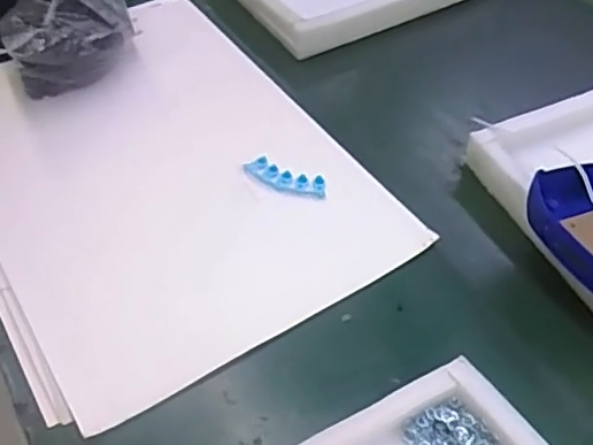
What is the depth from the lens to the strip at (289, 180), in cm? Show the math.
Edges: (243, 164), (326, 193)
Physical size parallel to the image plane ~ 9.5 cm
Size in pixels = sqrt((326 - 243)**2 + (193 - 164)**2) = 88 px
Focal length ~ 660 px
Distance = focal length * physical size / size in pixels = 660 * 9.5 / 88 = 71.2 cm
